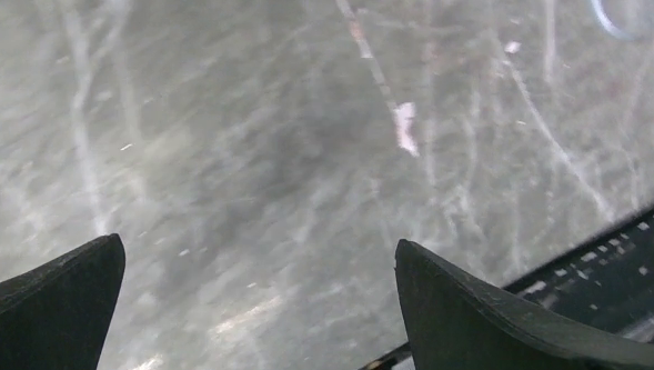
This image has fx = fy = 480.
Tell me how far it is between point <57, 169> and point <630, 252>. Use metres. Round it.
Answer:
~0.36 m
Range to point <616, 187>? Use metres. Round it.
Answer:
~0.33 m
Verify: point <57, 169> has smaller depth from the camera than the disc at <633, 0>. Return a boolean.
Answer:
True
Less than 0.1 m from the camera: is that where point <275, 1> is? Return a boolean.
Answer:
False
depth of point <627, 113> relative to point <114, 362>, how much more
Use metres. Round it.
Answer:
~0.06 m
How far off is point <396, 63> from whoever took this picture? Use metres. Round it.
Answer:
~0.29 m
